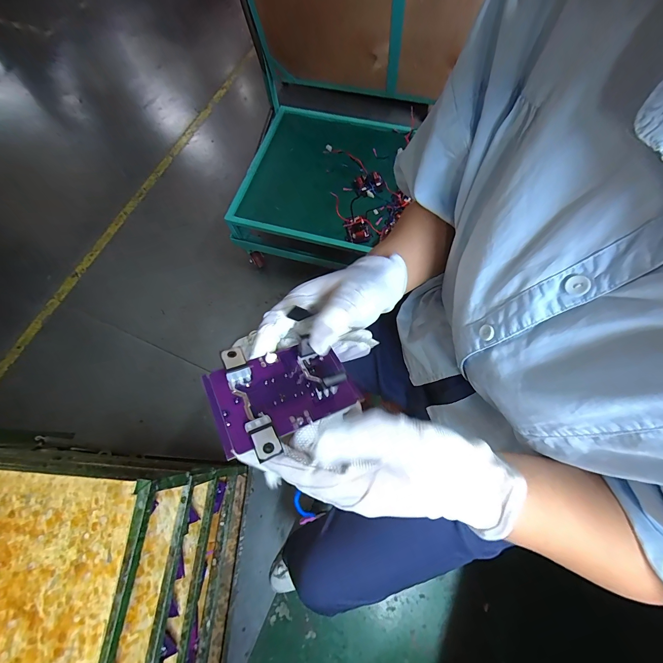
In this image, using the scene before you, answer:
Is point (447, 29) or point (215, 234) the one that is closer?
point (447, 29)

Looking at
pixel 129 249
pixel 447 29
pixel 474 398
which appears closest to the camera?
pixel 474 398

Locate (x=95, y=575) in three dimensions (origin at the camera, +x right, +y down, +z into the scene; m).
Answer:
(-0.300, 0.310, 0.392)

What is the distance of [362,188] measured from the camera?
1041 mm

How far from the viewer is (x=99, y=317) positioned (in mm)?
1153

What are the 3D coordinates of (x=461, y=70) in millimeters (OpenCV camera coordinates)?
(98, -196, 232)

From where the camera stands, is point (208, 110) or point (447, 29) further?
point (208, 110)

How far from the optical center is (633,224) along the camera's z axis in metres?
0.169

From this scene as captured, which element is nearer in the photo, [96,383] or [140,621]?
[140,621]

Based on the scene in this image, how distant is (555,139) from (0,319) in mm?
1695

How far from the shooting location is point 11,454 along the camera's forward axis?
2.234ft

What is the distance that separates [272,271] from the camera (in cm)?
119.1

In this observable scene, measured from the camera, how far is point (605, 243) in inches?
7.08

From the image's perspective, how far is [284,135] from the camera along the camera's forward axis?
1159 millimetres

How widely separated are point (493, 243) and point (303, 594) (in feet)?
1.791

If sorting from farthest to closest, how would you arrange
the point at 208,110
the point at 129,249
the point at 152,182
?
1. the point at 208,110
2. the point at 152,182
3. the point at 129,249

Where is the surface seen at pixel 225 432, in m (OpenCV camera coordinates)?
(-0.067, 0.064, 0.196)

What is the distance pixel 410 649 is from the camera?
31.74 inches

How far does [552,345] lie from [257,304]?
105.3 cm

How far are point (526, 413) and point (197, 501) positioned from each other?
64.8 centimetres

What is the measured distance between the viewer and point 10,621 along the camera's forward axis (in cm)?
38.4

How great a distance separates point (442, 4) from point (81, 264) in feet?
4.858

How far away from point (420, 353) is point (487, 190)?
7.93 inches
